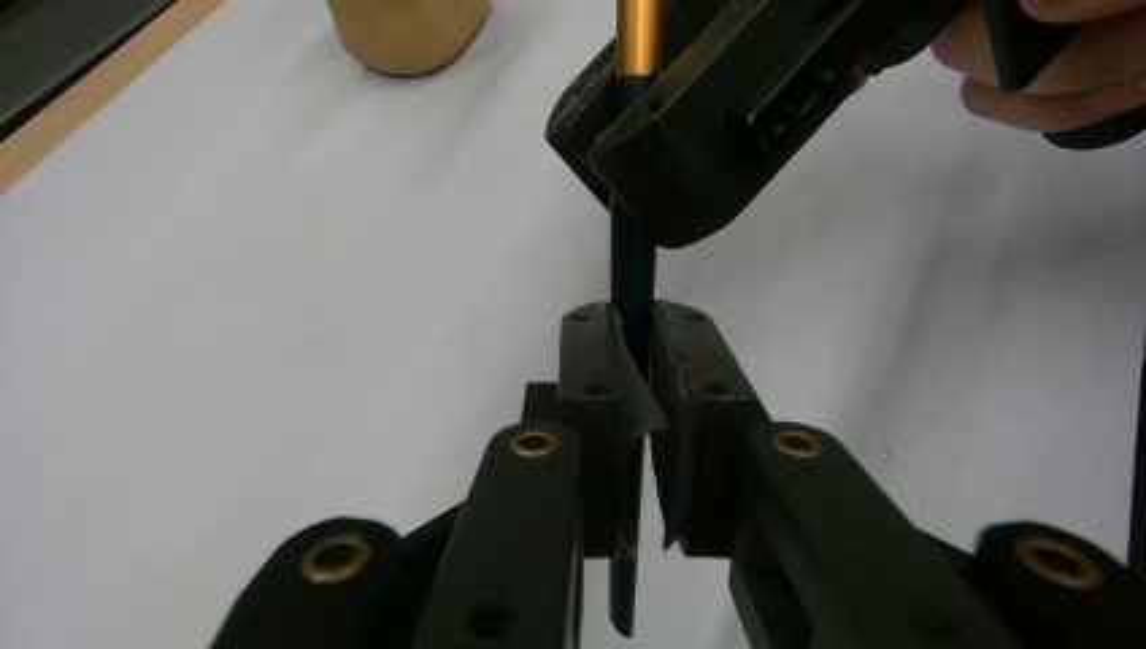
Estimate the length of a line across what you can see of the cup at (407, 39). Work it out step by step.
Actual size ≈ 6.7 cm
Edge pixels: (339, 39), (474, 39)
Size in pixels = 474 − 339 = 135 px
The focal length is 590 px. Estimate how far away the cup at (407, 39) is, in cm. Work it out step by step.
Depth = focal length × actual size / size in pixels = 590 × 6.7 / 135 = 29.3 cm
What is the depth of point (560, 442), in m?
0.073
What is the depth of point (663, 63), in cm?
9.7
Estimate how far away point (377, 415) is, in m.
0.206
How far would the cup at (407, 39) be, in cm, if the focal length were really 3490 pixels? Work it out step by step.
Depth = focal length × actual size / size in pixels = 3490 × 6.7 / 135 = 173.2 cm
